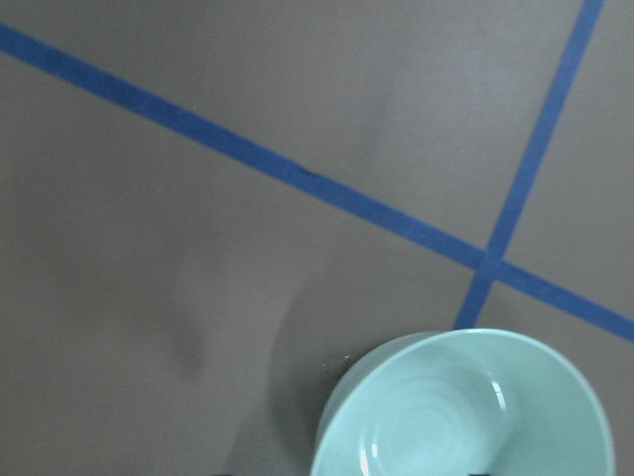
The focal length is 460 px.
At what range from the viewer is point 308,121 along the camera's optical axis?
19.6 cm

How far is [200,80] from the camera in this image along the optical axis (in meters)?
0.19

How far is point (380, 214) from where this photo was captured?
0.663ft

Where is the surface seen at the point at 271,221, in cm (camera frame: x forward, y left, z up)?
(19.5, 1.9, 0.8)

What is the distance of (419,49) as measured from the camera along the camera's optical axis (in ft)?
0.66

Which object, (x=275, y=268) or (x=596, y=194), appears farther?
(x=596, y=194)

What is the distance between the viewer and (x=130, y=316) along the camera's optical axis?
0.19 m

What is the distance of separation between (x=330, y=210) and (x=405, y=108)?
0.06 meters

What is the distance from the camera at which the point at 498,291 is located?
21.2 centimetres

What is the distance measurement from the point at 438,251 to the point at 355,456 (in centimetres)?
9.7

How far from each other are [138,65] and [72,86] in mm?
27

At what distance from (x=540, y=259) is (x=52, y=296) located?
21.3 centimetres

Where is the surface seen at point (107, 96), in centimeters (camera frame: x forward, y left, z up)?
(18.4, 8.4, 5.7)

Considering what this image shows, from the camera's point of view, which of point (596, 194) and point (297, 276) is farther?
point (596, 194)

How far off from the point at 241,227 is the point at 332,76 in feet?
0.25

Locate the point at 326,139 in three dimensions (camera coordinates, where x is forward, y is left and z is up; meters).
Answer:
(0.198, -0.004, 0.043)

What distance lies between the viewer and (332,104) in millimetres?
198

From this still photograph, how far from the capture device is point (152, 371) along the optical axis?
7.48 inches

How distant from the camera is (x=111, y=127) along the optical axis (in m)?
0.18

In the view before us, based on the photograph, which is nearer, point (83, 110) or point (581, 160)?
point (83, 110)

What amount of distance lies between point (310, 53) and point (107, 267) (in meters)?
0.12
